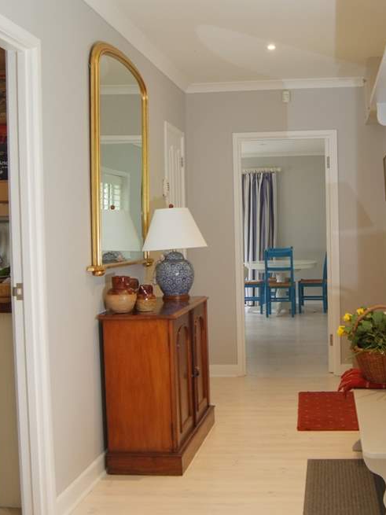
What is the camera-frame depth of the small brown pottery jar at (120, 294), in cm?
303.9
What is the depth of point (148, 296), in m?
3.031
